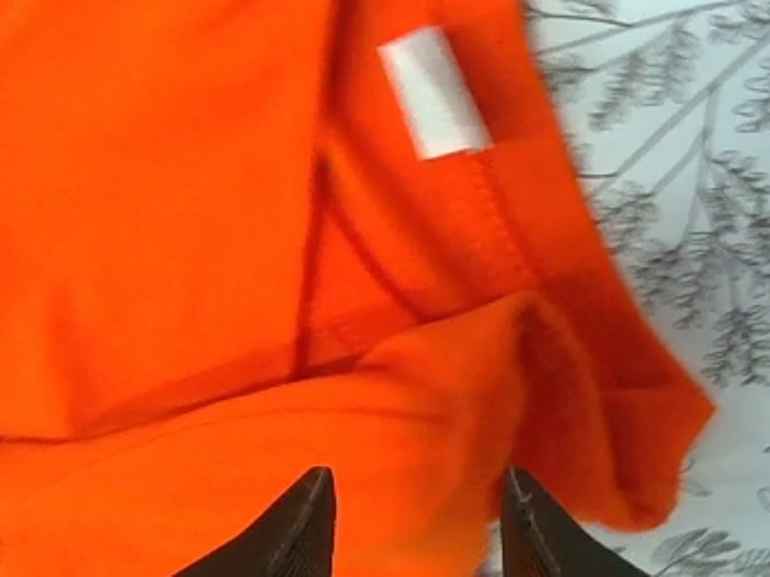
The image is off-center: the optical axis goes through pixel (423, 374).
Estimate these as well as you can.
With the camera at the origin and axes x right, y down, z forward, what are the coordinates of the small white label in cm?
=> 0.3, -5.5, 17.9
